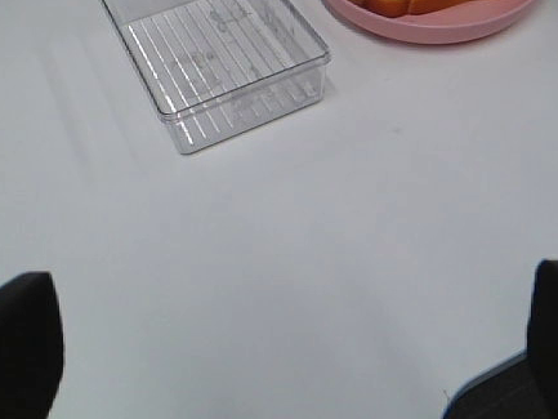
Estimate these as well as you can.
When the spot at column 469, row 14 and the spot at column 226, row 236 are compared by camera distance, the farther is the spot at column 469, row 14.
When the spot at column 483, row 325 and the spot at column 541, row 313 are compared by camera distance, the farther is the spot at column 483, row 325.
When the spot at column 54, row 102 and the spot at column 374, row 183 are compared by camera distance, the farther is the spot at column 54, row 102.
The spot at column 249, row 312 lies at roughly 39.5 cm from the camera.
Measured point to point, the spot at column 249, row 312 and the spot at column 226, row 236 are 5.8 cm apart.
The spot at column 469, row 14 and the spot at column 483, row 325 sit about 28.2 cm from each other.
The direct distance between the spot at column 54, row 102 and the spot at column 541, row 313 works out to 46.7 cm.
